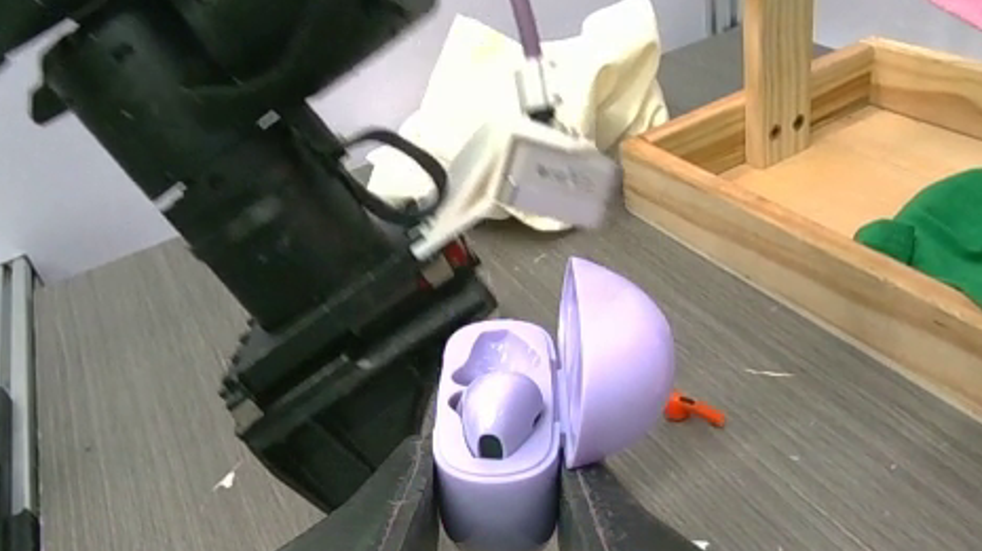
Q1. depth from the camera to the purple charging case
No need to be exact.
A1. about 0.12 m

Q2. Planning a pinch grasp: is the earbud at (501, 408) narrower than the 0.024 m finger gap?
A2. yes

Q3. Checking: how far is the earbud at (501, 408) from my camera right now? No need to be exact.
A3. about 0.13 m

